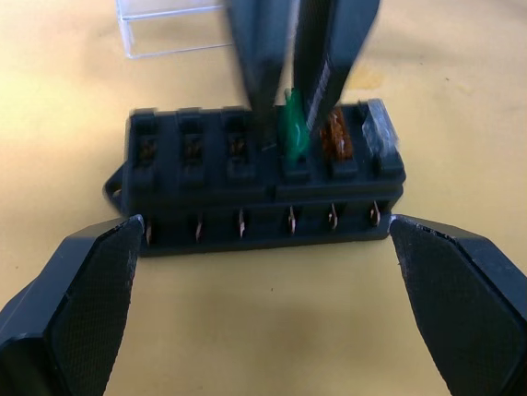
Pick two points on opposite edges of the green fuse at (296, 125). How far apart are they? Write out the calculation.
Physical size ≈ 2.3 cm
Edges: (296, 90), (296, 160)
Size in pixels = 160 − 90 = 70 px
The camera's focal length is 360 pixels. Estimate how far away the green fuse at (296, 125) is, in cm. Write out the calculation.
Depth = focal length × physical size / size in pixels = 360 × 2.3 / 70 = 11.8 cm
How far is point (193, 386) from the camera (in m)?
0.114
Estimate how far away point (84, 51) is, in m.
0.196
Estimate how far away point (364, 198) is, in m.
0.132
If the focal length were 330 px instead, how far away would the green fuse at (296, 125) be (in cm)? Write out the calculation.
Depth = focal length × physical size / size in pixels = 330 × 2.3 / 70 = 10.8 cm
